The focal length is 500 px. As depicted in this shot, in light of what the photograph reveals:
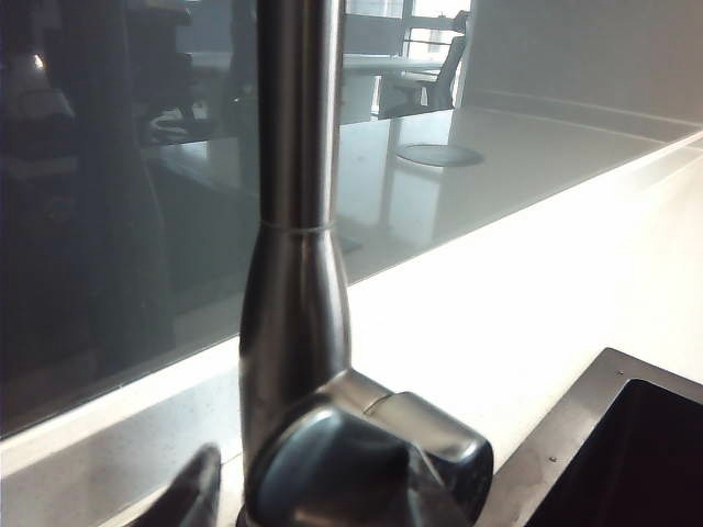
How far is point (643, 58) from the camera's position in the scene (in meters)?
0.599

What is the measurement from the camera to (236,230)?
238mm

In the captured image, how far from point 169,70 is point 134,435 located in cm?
14.9

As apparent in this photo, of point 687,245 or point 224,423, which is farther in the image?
point 687,245

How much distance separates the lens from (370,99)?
0.276 meters

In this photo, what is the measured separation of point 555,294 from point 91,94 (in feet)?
1.249

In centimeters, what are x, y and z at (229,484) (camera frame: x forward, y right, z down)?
(23.3, -6.1, 10.2)

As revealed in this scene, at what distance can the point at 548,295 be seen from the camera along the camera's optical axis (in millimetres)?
433

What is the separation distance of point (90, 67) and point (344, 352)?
132 millimetres

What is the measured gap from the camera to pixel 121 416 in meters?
0.206

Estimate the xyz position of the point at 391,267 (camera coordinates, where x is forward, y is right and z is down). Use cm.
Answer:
(34.3, 2.1, 0.2)

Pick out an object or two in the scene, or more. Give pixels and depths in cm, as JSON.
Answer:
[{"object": "faucet", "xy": [296, 221], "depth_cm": 15.7}]

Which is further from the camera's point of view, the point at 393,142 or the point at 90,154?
the point at 393,142

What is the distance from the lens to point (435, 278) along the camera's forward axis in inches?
14.22

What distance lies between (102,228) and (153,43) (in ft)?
0.233

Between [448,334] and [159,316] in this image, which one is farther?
[448,334]

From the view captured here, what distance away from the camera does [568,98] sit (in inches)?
18.70

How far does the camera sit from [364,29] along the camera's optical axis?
25.4 cm
